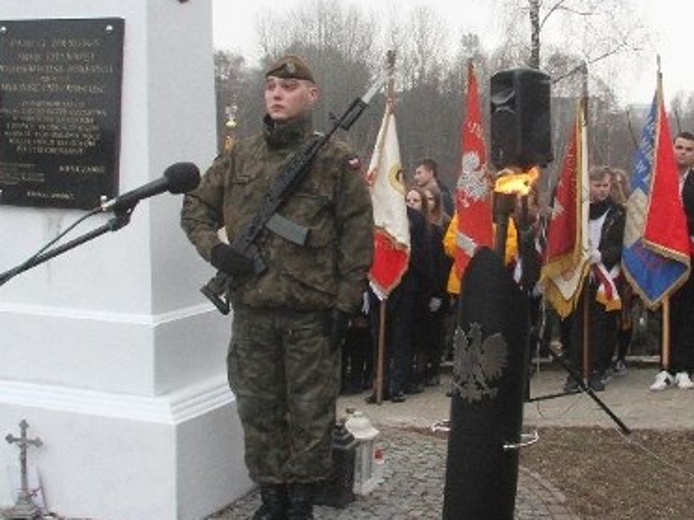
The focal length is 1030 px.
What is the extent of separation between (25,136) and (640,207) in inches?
198

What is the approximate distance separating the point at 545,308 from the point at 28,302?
5.20 metres

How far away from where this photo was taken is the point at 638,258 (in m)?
8.37

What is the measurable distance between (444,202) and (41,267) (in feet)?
15.5

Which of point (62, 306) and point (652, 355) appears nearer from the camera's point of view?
point (62, 306)

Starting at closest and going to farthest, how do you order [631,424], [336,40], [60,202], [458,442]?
[458,442] → [60,202] → [631,424] → [336,40]

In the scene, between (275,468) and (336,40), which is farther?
(336,40)

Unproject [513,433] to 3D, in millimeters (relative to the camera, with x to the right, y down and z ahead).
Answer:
(715, 736, 4384)

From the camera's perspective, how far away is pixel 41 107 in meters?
5.41

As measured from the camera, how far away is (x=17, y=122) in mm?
5515

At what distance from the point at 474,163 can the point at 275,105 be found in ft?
6.58

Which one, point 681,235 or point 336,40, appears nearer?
point 681,235

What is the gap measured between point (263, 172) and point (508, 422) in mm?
1708

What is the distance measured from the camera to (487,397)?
4.34 meters

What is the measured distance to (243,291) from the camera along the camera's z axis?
4.98m

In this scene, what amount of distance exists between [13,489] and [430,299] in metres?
4.25

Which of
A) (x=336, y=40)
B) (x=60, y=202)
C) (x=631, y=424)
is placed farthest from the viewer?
(x=336, y=40)

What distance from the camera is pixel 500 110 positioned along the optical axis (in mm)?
4449

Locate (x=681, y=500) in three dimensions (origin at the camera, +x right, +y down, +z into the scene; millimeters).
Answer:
(1857, 1333, 5638)

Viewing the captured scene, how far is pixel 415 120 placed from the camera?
36.2 metres

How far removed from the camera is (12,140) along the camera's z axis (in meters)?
5.54

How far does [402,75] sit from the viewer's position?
37.8 m

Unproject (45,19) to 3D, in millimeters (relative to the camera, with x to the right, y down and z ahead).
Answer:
(-1532, -1238, 5387)
